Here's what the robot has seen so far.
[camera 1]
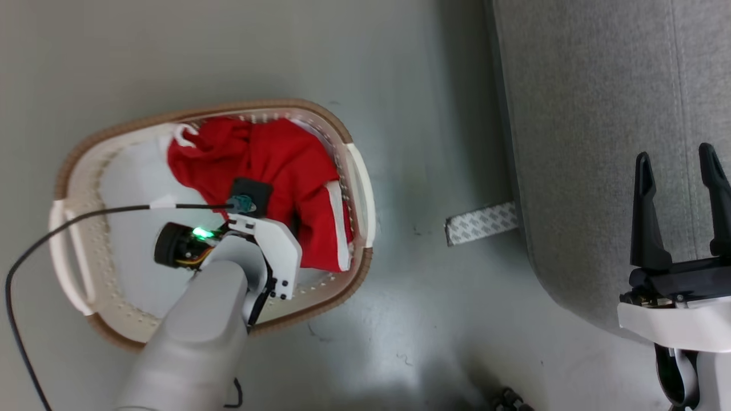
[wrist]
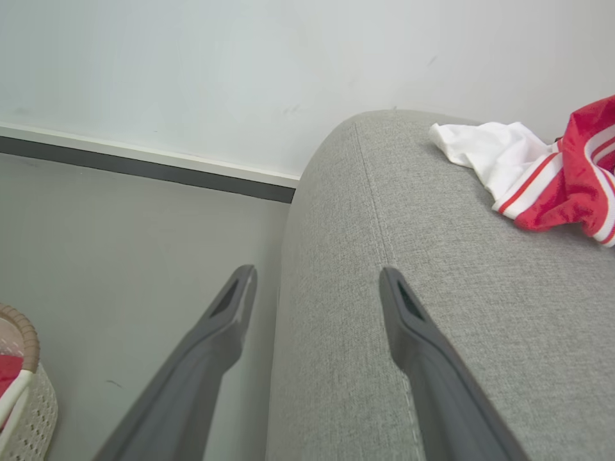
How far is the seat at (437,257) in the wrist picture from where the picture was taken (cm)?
17.2
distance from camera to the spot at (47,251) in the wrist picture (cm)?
49.4
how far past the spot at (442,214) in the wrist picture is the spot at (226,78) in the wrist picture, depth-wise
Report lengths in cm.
35.6
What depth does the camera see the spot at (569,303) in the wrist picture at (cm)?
14.4
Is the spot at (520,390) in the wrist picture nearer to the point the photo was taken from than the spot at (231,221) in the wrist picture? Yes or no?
yes
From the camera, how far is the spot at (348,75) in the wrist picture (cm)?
54.5
